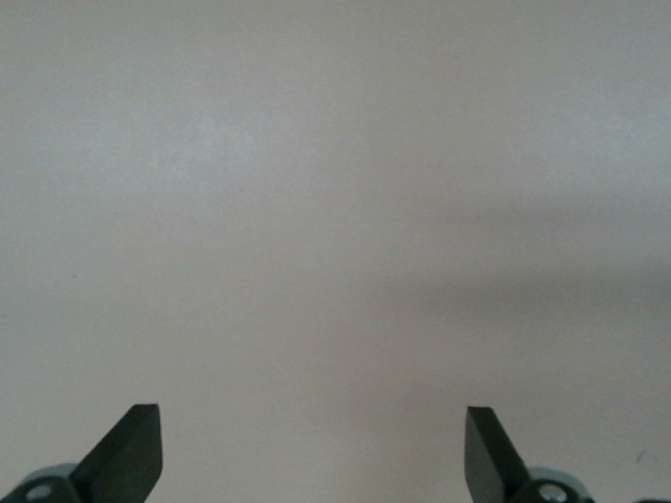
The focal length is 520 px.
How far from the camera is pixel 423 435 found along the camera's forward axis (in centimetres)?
65.8

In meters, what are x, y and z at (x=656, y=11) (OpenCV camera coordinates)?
(0.368, -0.275, 0.574)

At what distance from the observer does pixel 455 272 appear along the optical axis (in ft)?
2.052

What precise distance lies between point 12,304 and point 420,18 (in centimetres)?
60.9

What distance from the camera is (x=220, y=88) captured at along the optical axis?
60.5 centimetres

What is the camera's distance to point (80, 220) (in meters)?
0.635

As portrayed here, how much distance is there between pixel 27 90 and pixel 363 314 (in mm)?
484

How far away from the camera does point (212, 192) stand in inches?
24.52

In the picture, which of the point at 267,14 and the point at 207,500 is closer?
the point at 267,14

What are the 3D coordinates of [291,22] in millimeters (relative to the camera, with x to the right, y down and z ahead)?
(-51, -265, 591)

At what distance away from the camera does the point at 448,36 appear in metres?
0.587

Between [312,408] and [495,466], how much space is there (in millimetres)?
564

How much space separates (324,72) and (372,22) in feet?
0.260

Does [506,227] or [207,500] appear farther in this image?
[207,500]

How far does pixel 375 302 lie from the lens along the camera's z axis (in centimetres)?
63.4

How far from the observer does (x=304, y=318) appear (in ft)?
2.103

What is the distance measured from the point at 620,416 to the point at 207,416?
0.525 meters

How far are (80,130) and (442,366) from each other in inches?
20.66

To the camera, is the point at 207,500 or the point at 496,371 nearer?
the point at 496,371

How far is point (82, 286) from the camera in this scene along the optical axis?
0.647 meters

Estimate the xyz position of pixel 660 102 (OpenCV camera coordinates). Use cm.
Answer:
(38.0, -17.5, 58.8)
